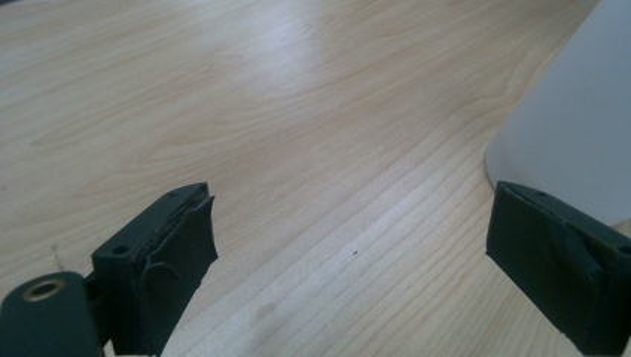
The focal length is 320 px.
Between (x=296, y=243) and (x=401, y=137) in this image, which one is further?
(x=401, y=137)

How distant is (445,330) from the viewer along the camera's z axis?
0.156 m

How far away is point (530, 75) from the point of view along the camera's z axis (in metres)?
0.263

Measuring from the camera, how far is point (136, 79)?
242mm

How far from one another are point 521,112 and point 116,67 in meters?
0.285

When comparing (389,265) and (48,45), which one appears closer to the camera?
(389,265)

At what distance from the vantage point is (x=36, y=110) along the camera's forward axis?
0.221 meters

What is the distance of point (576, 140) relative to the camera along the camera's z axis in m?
0.153

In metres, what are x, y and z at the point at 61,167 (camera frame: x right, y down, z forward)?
(-0.156, -0.006, 0.198)

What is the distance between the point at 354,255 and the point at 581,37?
5.99 inches

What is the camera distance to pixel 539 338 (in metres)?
0.156

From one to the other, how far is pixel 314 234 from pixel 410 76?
0.509 feet

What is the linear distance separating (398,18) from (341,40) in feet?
0.218

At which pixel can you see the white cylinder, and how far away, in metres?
(573, 125), 0.153 metres

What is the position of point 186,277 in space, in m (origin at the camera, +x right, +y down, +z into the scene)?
(-0.031, 0.024, 0.078)

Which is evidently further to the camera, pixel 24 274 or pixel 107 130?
pixel 107 130

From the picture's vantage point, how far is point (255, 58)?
261 mm

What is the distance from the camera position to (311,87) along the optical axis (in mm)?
244
